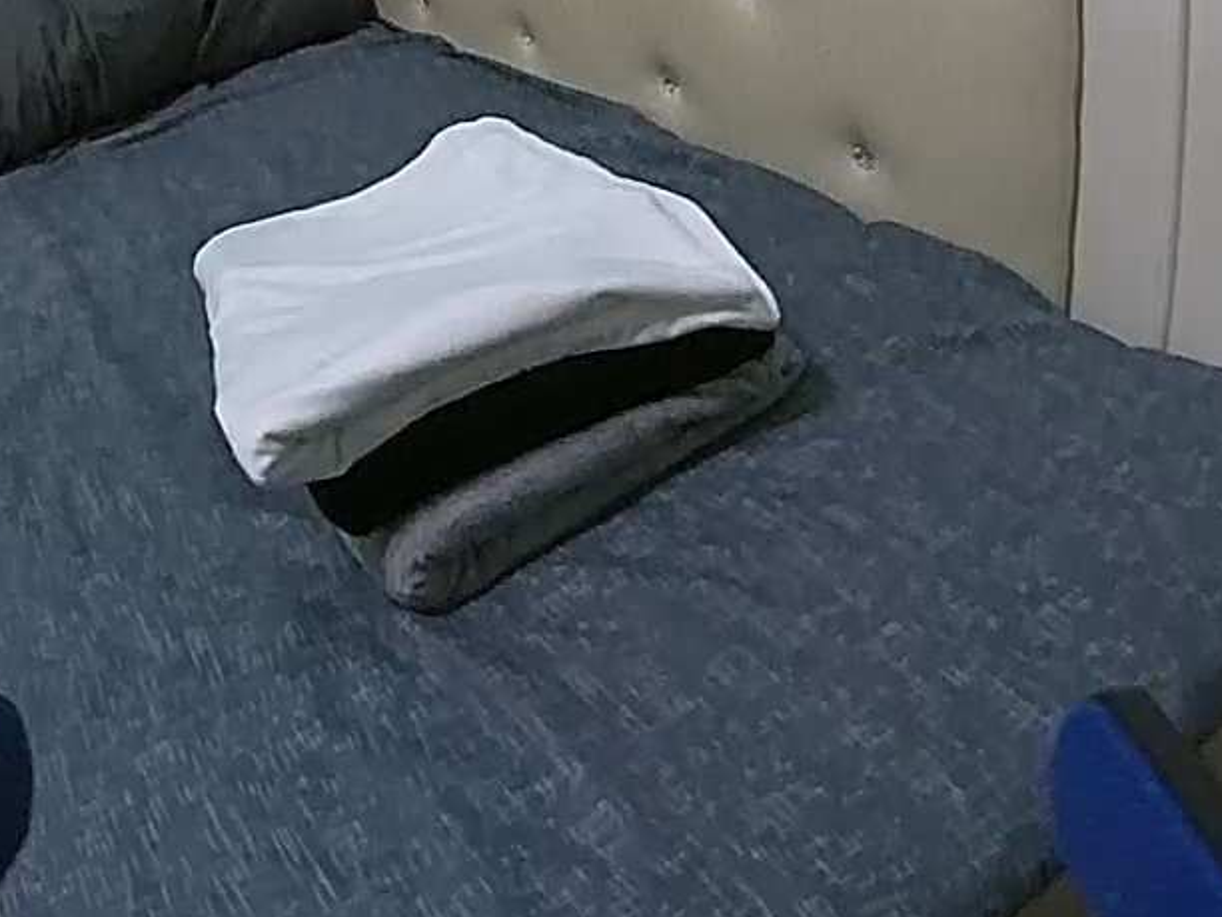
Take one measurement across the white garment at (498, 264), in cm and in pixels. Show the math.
Actual span ≈ 23.6 cm
Edge pixels: (215, 359), (688, 201)
Span in the image = √((688 - 215)² + (359 - 201)²) = 499 px
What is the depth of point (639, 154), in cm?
84.6
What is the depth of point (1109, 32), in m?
0.55
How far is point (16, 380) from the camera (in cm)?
76.6
